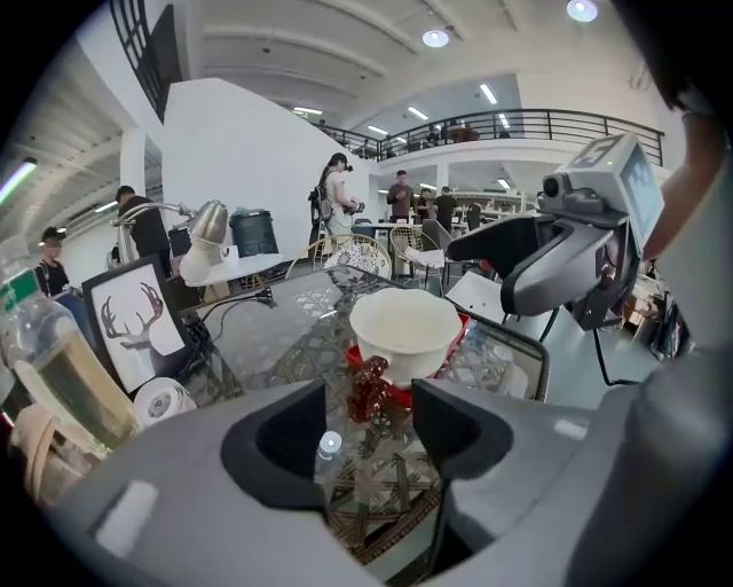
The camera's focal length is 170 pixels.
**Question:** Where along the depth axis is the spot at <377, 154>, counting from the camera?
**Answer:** Maybe 4.52 m.

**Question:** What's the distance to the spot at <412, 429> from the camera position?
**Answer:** Looks like 0.15 m.

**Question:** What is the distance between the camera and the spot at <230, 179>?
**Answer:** That's 1.84 m.

